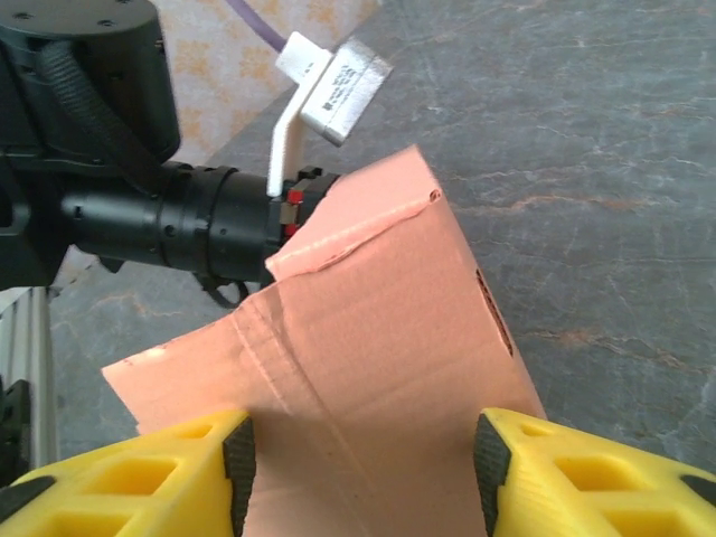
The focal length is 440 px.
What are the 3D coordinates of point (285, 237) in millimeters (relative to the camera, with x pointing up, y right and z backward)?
(12, -33, -191)

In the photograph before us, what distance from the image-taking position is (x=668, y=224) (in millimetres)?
260

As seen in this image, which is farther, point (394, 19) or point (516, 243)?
point (394, 19)

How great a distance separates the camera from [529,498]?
6.5 centimetres

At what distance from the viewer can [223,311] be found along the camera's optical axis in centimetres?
40.6

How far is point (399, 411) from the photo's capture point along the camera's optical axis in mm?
93

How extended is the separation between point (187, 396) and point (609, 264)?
0.253 metres

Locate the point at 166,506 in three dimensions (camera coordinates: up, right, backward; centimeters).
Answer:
(-3.2, -2.6, -5.7)

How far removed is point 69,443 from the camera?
1.304ft

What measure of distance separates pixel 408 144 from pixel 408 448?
1.202ft

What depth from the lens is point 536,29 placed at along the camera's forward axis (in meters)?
0.440

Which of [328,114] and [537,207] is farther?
[537,207]

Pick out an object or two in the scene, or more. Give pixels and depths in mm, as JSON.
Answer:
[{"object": "paper box", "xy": [380, 324], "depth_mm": 86}]

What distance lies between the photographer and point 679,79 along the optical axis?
31.9 centimetres

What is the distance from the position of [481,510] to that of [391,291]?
0.057 meters

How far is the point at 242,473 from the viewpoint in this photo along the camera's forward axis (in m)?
0.086

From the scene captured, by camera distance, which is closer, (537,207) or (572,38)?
(537,207)

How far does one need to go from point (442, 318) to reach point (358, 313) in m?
0.016
